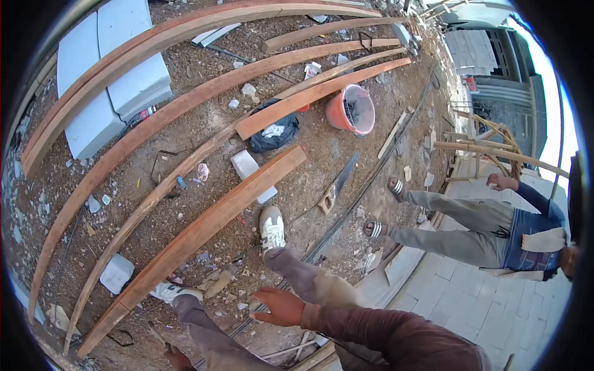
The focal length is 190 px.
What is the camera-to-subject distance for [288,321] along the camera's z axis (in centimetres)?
34.0

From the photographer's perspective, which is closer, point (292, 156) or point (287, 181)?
point (292, 156)

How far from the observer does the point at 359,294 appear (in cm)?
131.3

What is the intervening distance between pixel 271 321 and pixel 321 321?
0.109m

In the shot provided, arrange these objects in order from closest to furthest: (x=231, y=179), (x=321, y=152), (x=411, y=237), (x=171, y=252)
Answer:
(x=171, y=252) → (x=231, y=179) → (x=321, y=152) → (x=411, y=237)

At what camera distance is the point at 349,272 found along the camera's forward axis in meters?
1.278

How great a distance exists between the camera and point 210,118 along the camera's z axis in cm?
59.6

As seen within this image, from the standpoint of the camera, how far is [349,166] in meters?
1.021

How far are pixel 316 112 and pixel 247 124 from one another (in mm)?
407

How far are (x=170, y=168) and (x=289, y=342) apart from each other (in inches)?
55.43

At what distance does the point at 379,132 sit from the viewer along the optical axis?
1.140 m

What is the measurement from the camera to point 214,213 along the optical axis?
0.559m

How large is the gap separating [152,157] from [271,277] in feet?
2.532

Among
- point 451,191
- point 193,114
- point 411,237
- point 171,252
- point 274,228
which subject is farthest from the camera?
point 451,191

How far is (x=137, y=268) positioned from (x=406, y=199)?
172.8cm

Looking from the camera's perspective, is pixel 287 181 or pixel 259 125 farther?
pixel 287 181

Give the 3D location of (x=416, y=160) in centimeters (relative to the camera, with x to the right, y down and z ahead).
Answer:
(119.8, -37.5, 153.7)

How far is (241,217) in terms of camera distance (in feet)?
2.493

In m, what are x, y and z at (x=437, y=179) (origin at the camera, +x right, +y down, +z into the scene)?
(1.958, -0.277, 2.013)

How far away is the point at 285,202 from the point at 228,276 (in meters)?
0.427

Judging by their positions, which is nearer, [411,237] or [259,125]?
[259,125]

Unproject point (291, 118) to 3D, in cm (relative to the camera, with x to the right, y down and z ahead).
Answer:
(-0.4, -31.2, 69.1)

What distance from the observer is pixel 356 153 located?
1.030 meters
